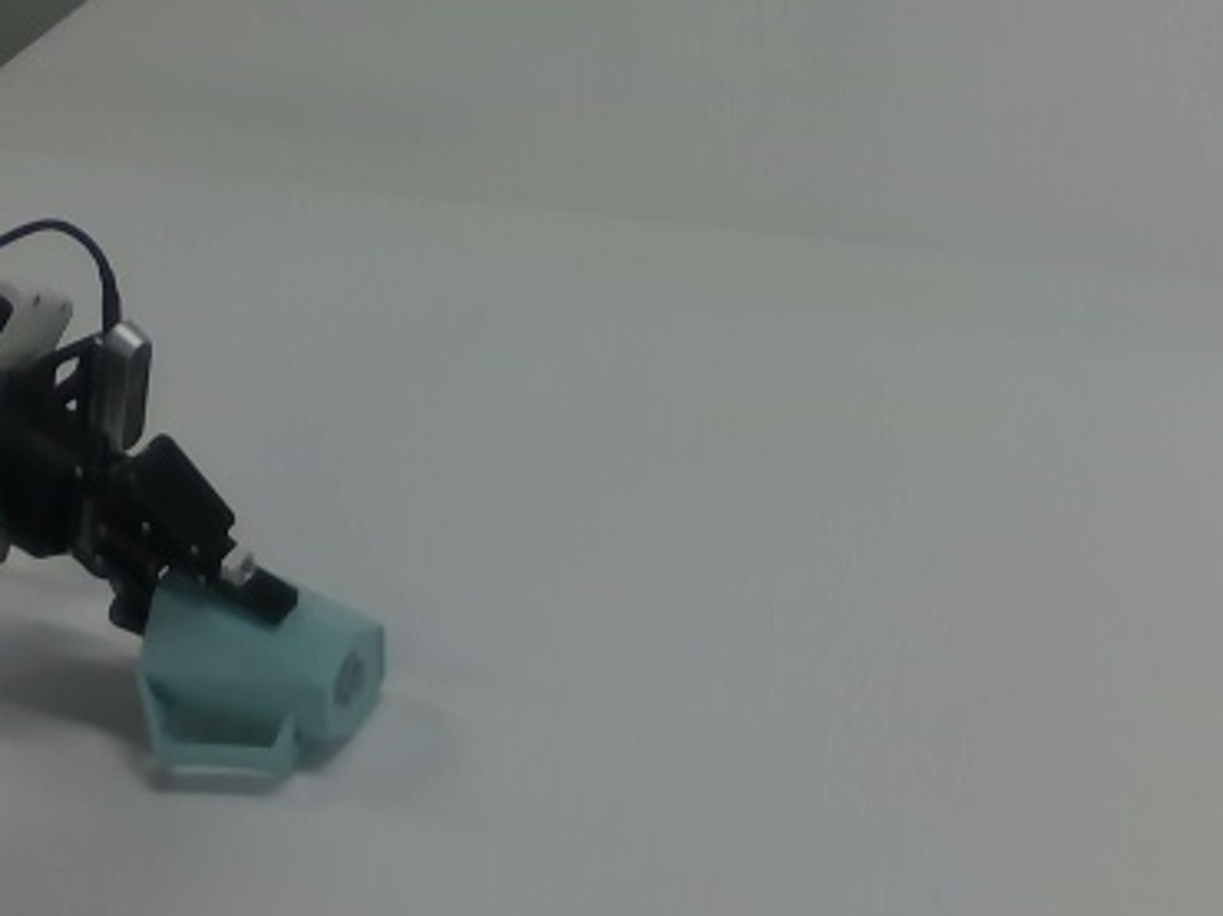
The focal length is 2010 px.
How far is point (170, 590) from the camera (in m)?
1.02
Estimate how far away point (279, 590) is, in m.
1.00
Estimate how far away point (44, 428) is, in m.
1.01
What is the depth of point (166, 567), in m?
1.02
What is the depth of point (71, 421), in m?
1.02
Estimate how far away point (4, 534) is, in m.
1.01
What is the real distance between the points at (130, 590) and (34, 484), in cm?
8.7
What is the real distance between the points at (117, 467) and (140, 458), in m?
0.02
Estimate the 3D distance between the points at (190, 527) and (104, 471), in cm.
5.3
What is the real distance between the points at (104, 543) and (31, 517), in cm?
4.2
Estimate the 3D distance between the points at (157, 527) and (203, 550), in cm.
2.8
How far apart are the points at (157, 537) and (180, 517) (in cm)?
2.7
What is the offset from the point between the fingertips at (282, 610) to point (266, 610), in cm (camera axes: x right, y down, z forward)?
-0.7, -0.2, -1.4
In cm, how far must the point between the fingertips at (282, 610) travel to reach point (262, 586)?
2.1
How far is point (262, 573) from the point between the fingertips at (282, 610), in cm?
2.2
